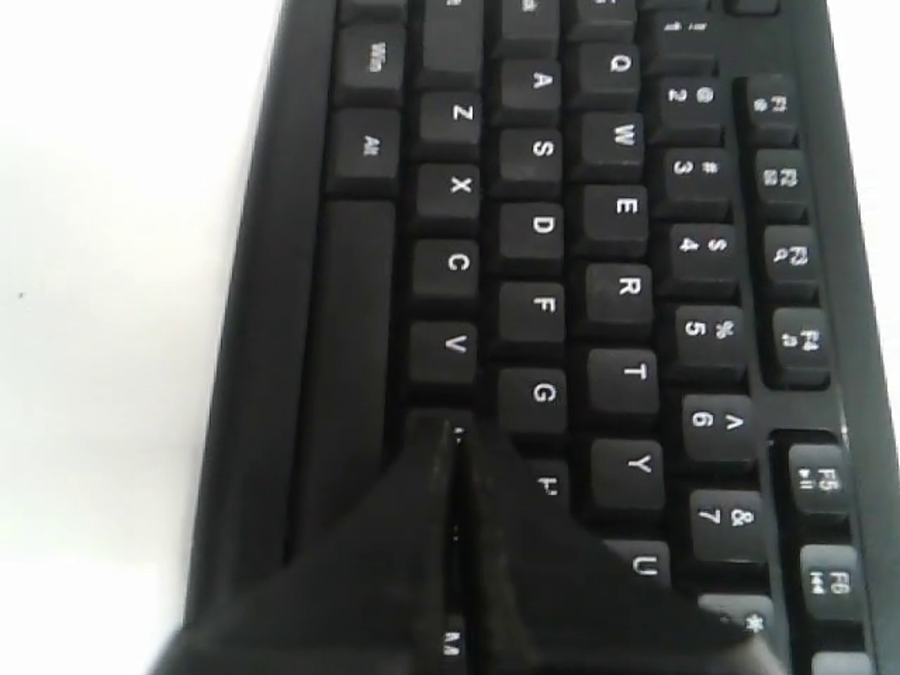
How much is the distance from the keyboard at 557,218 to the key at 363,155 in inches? 1.9 inches
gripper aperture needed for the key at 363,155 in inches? 0.6 inches
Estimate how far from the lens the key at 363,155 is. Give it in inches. 6.3 inches
